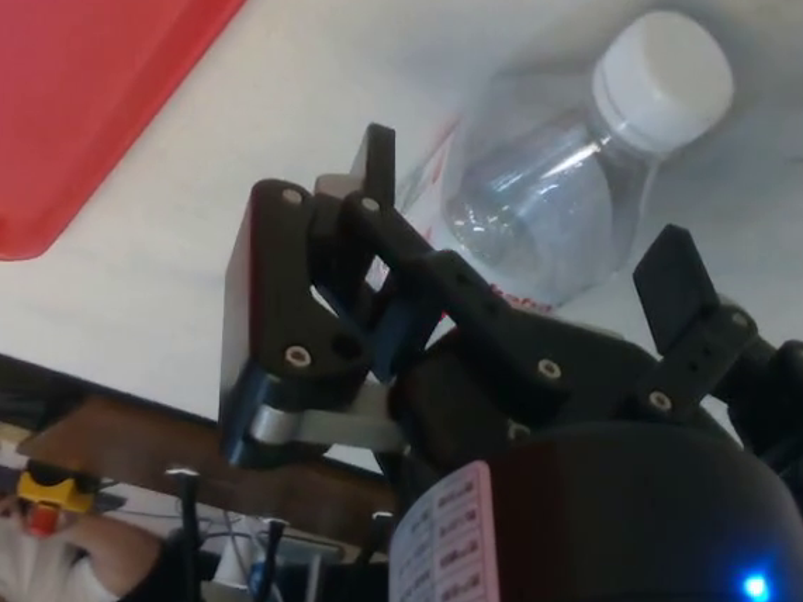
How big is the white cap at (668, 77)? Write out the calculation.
Real size ≈ 3.4 cm
Edges: (615, 131), (711, 35)
Size in the image = √((711 − 615)² + (131 − 35)²) = 136 px
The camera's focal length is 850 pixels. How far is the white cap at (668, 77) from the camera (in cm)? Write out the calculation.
Depth = focal length × real size ÷ size in the image = 850 × 3.4 ÷ 136 = 21.2 cm
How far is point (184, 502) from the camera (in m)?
1.071
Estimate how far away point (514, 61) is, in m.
0.262
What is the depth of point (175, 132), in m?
0.326
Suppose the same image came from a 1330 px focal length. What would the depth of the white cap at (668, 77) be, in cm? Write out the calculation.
Depth = focal length × real size ÷ size in the image = 1330 × 3.4 ÷ 136 = 33.2 cm
